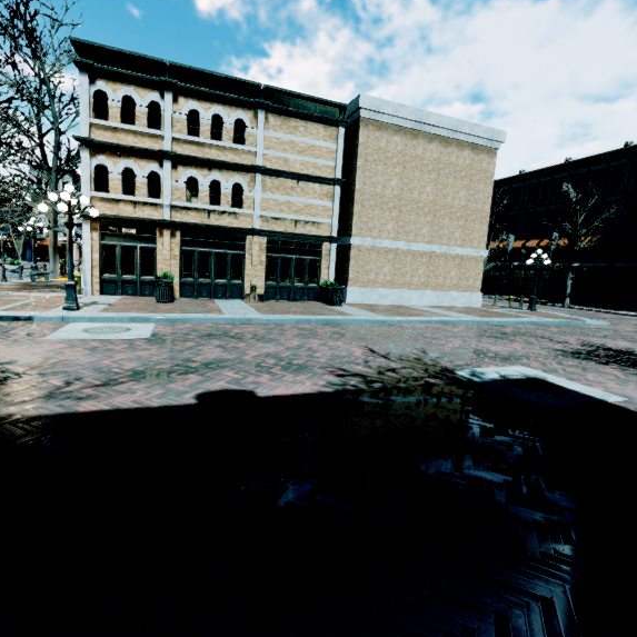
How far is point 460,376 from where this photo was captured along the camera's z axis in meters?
6.86

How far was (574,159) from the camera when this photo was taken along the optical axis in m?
33.3

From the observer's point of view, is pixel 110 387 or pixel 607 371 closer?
pixel 110 387

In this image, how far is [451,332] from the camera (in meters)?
12.1

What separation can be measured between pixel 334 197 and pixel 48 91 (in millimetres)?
16344

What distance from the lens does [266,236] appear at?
673 inches

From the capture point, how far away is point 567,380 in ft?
23.0

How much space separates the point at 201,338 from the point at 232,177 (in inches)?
403

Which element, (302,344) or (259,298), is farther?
(259,298)

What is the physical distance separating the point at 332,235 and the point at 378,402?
14.0m

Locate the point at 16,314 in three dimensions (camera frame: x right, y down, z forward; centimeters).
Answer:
(-814, -12, 954)

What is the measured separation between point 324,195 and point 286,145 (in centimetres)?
291

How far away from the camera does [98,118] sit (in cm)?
1417

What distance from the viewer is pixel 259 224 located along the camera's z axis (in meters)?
16.7

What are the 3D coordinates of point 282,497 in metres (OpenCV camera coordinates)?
(-0.29, 1.47, 2.94)

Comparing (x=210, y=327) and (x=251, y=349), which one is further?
(x=210, y=327)

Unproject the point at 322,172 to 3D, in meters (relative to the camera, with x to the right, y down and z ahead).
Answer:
(0.22, -7.25, 17.58)

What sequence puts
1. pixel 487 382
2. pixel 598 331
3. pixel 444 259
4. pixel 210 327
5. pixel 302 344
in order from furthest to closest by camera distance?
1. pixel 444 259
2. pixel 598 331
3. pixel 210 327
4. pixel 302 344
5. pixel 487 382

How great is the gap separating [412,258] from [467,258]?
393 cm

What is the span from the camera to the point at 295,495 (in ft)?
9.78

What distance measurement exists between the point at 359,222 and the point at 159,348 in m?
13.8

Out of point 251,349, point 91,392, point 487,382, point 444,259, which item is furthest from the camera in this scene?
point 444,259

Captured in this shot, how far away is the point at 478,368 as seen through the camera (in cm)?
750
